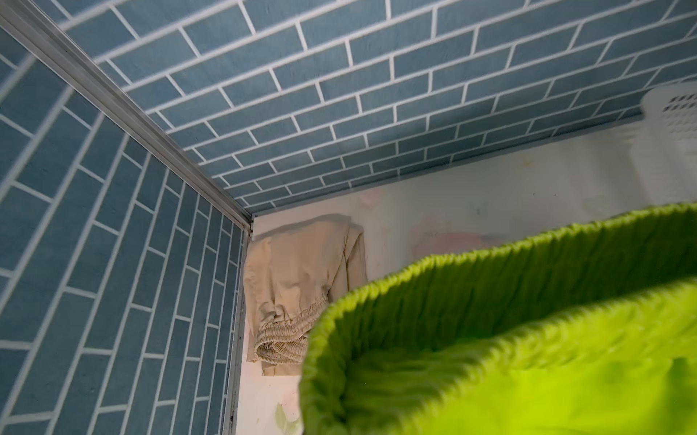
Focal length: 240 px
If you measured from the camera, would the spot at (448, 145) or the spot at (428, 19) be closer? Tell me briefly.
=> The closer one is the spot at (428, 19).
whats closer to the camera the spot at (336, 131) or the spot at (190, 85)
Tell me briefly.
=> Looks like the spot at (190, 85).
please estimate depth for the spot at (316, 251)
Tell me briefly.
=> About 55.0 cm.
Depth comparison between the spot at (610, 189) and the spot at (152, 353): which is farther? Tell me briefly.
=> The more distant is the spot at (610, 189).
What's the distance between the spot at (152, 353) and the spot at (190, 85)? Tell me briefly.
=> About 41.2 cm.
